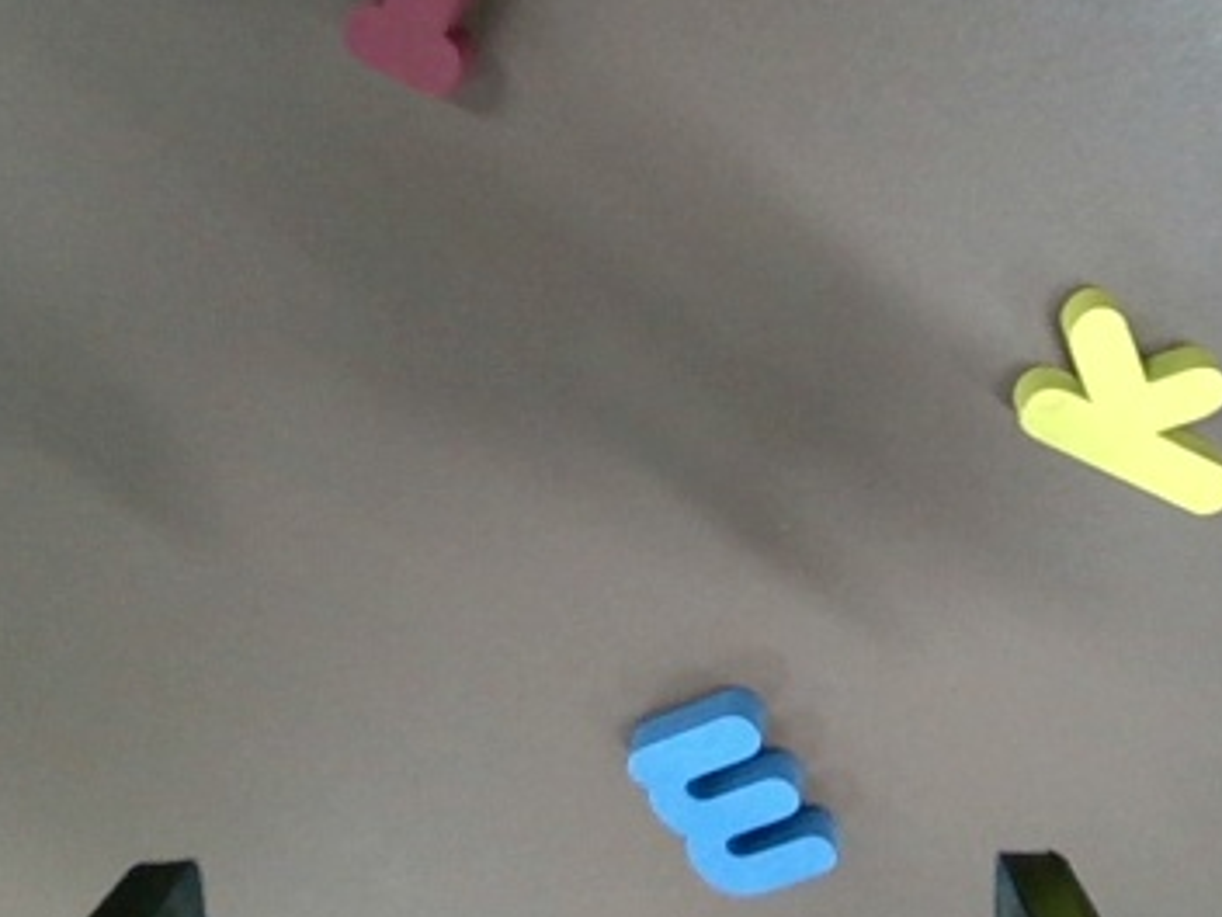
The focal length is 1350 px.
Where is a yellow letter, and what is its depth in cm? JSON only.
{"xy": [1133, 404], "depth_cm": 18.4}
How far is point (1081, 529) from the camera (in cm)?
20.1
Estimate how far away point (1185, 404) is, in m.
0.183
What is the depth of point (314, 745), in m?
0.234
